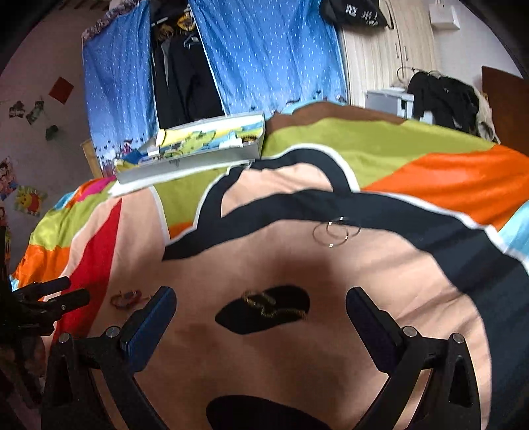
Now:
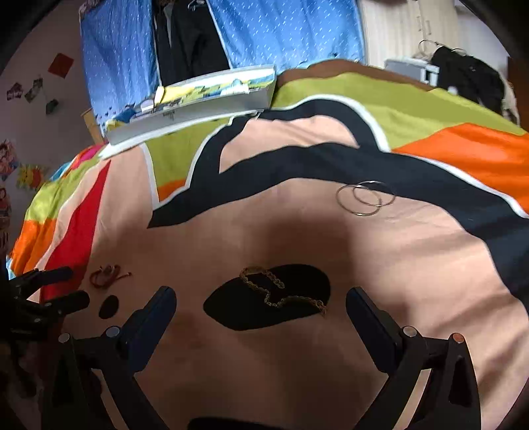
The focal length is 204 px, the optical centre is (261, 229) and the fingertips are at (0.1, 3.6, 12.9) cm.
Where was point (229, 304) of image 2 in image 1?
[234, 316]
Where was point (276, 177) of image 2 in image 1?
[266, 219]
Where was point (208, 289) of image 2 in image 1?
[217, 306]
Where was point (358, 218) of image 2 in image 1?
[329, 248]
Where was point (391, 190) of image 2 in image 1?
[357, 223]
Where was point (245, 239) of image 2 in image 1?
[244, 268]
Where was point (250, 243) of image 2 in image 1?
[248, 272]
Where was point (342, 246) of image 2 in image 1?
[318, 270]
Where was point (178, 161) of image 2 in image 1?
[185, 205]
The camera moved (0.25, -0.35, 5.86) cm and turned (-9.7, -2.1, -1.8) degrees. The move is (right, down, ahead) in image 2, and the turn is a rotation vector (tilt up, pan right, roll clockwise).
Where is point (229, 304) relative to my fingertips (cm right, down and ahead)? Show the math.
Same point in image 1: (234, 316)
Lens distortion: too large to triangulate
Depth ≈ 15.6 cm
Right of the camera ≈ -2.6 cm
Down from the camera ≈ 6.1 cm
From the fingertips = (right, down, depth) − fingertips = (-2.6, 6.1, 15.6) − (0.1, 3.6, 12.9) = (-2.7, 2.5, 2.7) cm
If I closed now, would that point be between the fingertips? no
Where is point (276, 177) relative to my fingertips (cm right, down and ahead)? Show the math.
Same point in image 1: (266, 219)
Lens distortion: small
Corrected for the turn = (266, 219) rotated by (9.7, 2.1, 1.8) degrees = (275, 184)
Parallax in y = 184 − 177 = 7 px, too small to triangulate
Depth ≈ 20.8 cm
Right of the camera ≈ 1.6 cm
Down from the camera ≈ -5.5 cm
From the fingertips = (right, down, depth) − fingertips = (1.6, -5.5, 20.8) − (0.1, 3.6, 12.9) = (1.5, -9.1, 7.9) cm
If I closed now, would that point be between the fingertips? no
